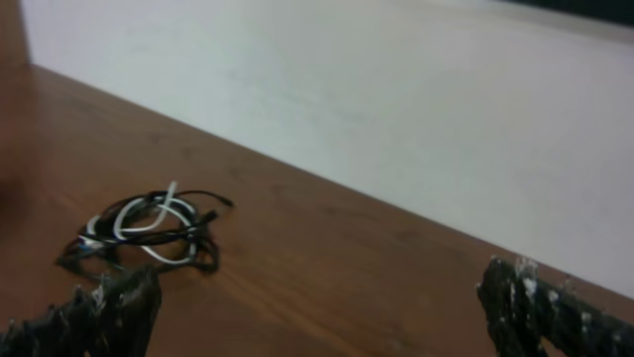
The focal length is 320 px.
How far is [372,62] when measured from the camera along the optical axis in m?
0.548

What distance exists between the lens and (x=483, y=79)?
50.0 centimetres

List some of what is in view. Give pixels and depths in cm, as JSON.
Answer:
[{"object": "pale wall", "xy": [396, 110], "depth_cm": 56.6}]

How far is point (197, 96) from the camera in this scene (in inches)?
27.81

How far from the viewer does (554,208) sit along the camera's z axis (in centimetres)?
53.5

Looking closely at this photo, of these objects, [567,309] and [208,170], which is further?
[208,170]

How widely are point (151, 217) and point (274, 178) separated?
0.767 feet

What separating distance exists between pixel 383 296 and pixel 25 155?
0.596m

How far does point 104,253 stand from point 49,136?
0.347 meters

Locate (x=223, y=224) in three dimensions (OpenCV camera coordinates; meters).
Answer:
(-0.133, 0.070, 0.471)

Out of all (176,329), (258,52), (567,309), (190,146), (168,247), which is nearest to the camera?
(567,309)

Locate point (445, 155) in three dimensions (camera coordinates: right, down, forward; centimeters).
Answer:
(23.2, -3.8, 56.6)

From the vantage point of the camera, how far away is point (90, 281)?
0.345 m

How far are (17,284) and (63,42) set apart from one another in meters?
0.714

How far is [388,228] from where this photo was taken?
555 millimetres

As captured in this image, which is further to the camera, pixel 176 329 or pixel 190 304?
pixel 190 304

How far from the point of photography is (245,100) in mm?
666

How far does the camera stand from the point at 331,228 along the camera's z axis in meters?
0.520
